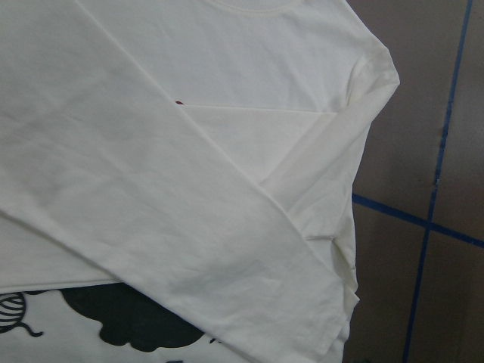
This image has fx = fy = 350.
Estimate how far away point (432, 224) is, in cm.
47.6
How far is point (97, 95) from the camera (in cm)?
26.6
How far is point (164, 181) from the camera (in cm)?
29.1
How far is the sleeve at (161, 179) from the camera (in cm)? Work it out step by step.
True span ~ 13.7 cm
Endpoints: (85, 258), (205, 135)
Span in pixels = sqrt((205 - 85)**2 + (258 - 135)**2) = 172 px
Depth = focal length * true span / span in pixels = 350 * 13.7 / 172 = 27.9 cm
